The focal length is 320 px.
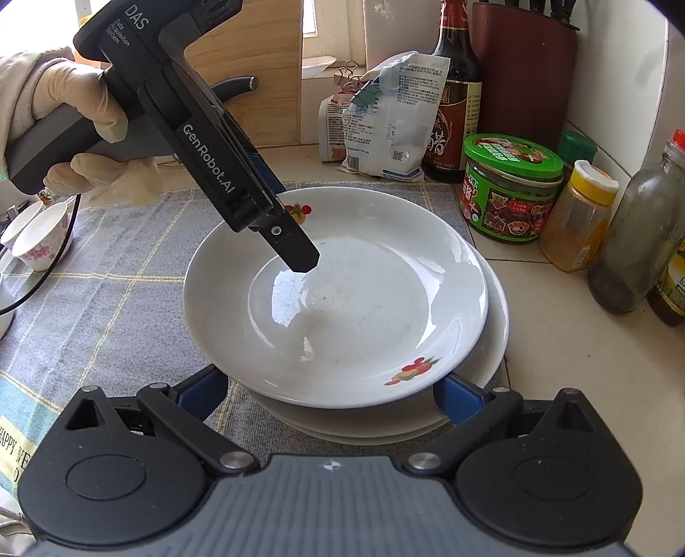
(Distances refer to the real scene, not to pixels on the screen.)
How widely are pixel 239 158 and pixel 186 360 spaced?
163mm

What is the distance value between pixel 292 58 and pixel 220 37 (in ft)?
0.357

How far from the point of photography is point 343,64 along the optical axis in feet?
1.409

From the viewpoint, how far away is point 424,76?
0.263 m

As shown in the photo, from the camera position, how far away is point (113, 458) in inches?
1.89

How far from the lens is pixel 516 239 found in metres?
0.269

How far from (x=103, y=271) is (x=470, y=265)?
36.7 cm

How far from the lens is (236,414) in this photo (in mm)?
189

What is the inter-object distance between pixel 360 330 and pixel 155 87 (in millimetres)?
158

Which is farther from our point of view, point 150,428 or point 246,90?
point 246,90

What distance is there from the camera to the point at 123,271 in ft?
0.971

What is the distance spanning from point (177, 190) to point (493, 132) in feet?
1.364

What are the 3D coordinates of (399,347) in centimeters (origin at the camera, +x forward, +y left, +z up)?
(16.3, -3.6, -2.8)

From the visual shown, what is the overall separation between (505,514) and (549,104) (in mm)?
394

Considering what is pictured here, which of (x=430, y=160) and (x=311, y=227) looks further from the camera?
(x=430, y=160)

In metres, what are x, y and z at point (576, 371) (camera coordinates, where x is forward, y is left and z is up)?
(0.183, -0.185, -0.058)

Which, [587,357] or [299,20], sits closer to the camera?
[587,357]

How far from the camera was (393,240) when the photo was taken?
21.5 cm

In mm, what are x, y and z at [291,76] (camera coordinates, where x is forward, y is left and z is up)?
(300, 45, 248)

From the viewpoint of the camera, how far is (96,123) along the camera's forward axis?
11.3cm

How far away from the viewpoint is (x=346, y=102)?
0.359 m

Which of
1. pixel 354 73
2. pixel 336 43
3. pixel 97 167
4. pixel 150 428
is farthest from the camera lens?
pixel 336 43

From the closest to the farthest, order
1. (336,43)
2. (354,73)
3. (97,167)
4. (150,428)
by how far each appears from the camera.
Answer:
1. (150,428)
2. (97,167)
3. (354,73)
4. (336,43)
